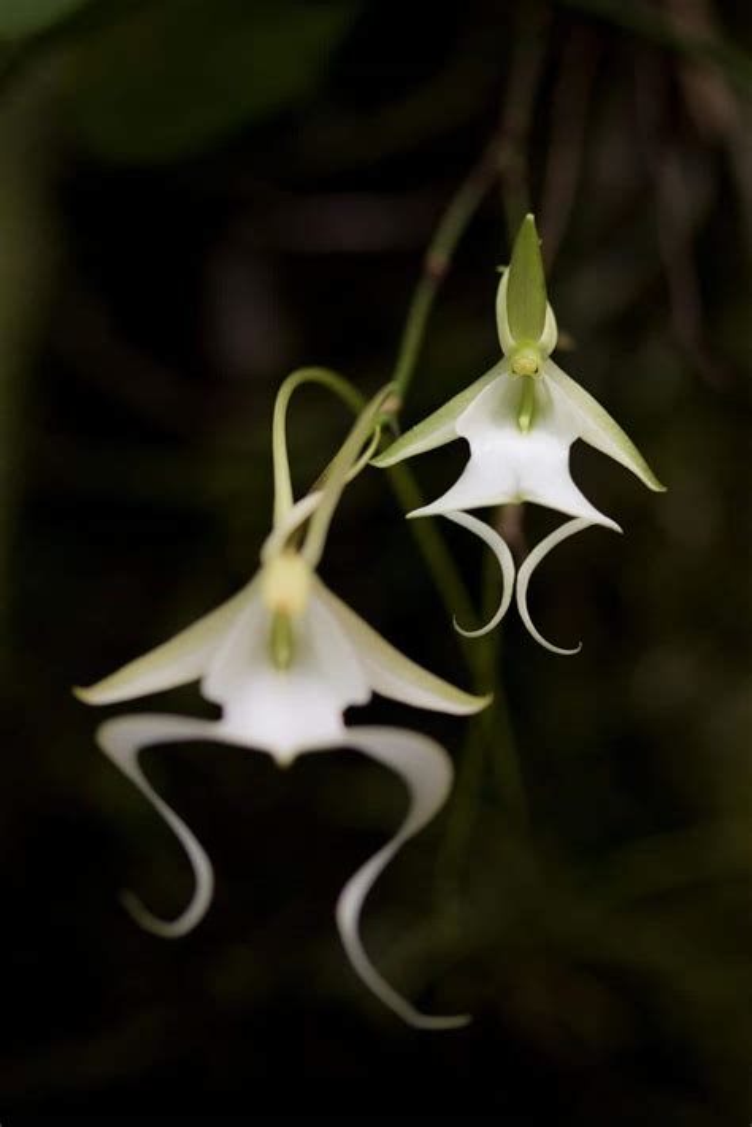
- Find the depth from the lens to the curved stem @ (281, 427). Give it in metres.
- 0.215 metres
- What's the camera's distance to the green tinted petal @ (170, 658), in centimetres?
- 20.8 centimetres
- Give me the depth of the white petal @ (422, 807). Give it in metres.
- 0.202 metres
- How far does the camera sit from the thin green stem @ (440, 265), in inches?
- 11.2 inches
